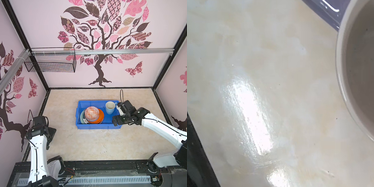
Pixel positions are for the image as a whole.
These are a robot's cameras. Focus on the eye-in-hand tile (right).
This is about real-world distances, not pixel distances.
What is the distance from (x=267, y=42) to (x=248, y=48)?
1.4 centimetres

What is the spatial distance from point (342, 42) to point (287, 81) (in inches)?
3.91

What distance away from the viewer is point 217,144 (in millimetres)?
216

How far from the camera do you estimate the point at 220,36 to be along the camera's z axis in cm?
20.6

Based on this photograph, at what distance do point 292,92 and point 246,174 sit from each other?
0.240 feet

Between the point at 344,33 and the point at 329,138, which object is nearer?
the point at 344,33

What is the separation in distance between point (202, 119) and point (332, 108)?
0.318ft

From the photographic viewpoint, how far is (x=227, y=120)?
21.2cm

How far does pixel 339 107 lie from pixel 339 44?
0.10m

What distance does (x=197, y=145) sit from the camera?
0.22 meters

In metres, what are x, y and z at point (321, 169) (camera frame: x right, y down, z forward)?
(0.033, 0.059, 0.202)

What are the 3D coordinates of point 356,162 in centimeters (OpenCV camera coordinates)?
(6.1, 5.4, 19.5)

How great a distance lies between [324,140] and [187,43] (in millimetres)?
115

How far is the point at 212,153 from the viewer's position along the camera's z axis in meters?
0.22

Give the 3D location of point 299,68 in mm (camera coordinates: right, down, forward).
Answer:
(16, -18, 197)

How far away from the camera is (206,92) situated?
21.3cm

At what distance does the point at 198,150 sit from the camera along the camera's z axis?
0.22 meters

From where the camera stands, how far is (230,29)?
0.20 m

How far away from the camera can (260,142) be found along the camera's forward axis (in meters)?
0.21
